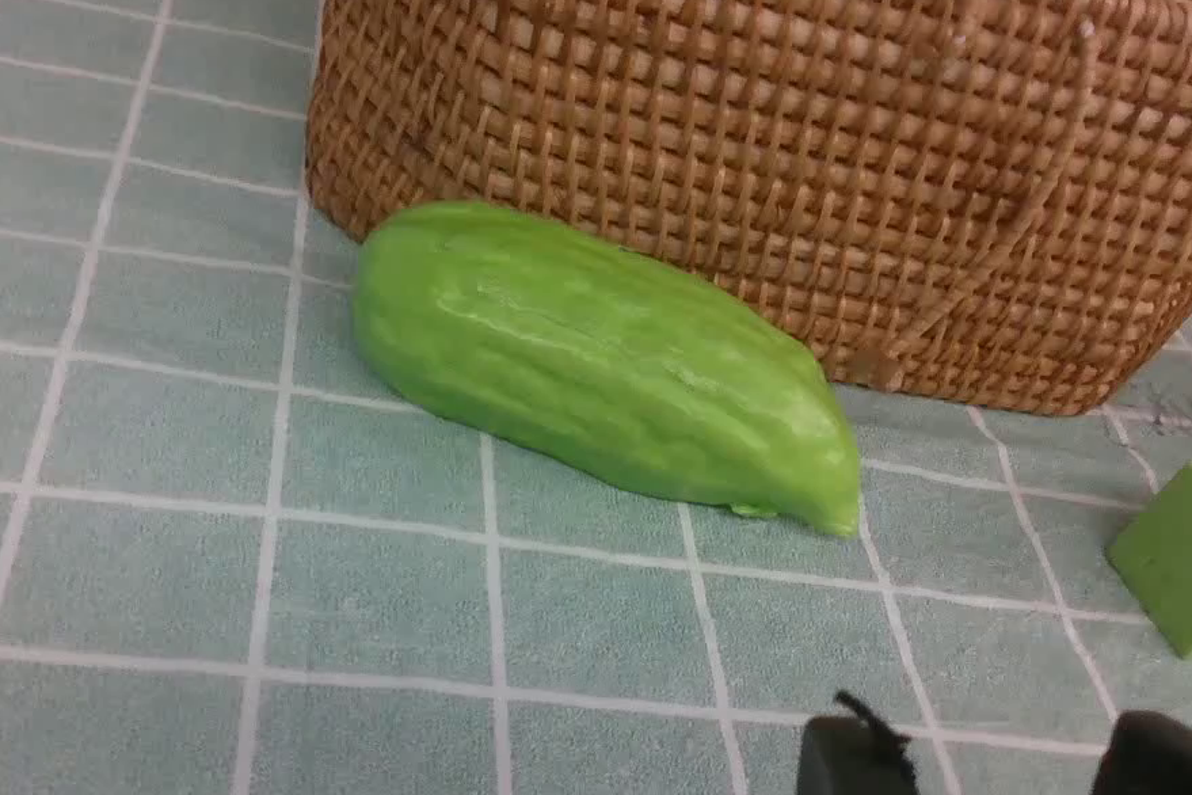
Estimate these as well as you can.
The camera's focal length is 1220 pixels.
What gripper opening do I need for the gourd, in millimeters? Return JSON. Answer: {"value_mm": 53}
Let me know the depth of the wicker basket. [millimeters] Return JSON. Answer: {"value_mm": 279}
Before I go further, how long is the gourd, in millimeters? Return JSON. Answer: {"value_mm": 127}
How far is the wicker basket @ (795, 170) from the gourd @ (600, 358), in millimeters? Return JSON. Answer: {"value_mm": 62}
